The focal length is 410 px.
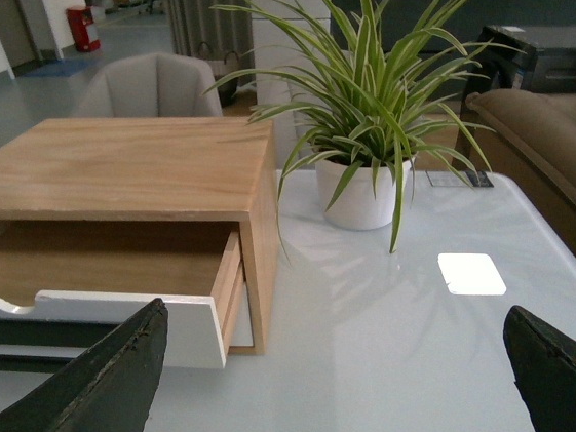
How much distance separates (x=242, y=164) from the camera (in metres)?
0.470

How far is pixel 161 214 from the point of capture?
39.0 centimetres

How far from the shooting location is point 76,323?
0.323m

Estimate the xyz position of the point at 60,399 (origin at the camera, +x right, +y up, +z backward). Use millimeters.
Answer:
(-37, -30, -67)

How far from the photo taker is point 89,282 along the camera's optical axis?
42.4 cm

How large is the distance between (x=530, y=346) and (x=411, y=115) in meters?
0.598

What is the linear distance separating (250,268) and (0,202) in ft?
0.831

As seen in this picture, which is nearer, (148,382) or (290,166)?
(148,382)

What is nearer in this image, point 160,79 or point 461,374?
point 461,374

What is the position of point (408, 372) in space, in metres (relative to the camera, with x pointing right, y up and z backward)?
(0.144, -0.188, -0.478)

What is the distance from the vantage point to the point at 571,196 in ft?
3.432

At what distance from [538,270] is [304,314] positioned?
0.386 m

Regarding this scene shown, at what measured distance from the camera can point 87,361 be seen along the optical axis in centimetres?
7.6

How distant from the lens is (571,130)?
1.191 m

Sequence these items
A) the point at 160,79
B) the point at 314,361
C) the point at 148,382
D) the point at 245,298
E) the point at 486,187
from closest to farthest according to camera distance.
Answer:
the point at 148,382 < the point at 245,298 < the point at 314,361 < the point at 486,187 < the point at 160,79

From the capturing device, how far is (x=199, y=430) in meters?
0.426

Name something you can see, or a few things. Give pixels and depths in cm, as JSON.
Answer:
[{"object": "sofa", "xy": [559, 139], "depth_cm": 117.8}]

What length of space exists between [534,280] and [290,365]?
40.6 cm
